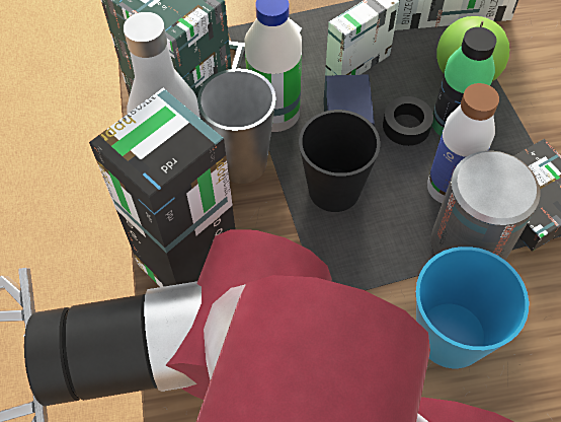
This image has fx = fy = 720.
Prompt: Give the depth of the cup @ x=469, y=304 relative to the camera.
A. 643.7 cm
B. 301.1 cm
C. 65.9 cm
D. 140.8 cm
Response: C.

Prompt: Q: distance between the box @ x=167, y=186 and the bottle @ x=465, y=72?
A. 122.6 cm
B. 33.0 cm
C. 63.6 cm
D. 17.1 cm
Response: B.

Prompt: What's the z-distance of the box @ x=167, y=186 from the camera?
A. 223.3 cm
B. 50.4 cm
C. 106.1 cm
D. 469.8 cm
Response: B.

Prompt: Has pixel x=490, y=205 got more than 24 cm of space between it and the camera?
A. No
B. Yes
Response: B.

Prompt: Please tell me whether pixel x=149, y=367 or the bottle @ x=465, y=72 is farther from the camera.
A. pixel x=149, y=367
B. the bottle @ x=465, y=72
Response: B.

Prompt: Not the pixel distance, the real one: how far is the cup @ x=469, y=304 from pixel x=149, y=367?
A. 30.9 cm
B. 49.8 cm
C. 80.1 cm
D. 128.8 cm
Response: A.

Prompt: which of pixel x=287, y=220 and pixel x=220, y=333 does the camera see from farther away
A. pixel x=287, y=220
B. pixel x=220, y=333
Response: A.

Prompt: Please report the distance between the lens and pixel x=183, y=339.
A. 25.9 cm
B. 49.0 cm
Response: B.

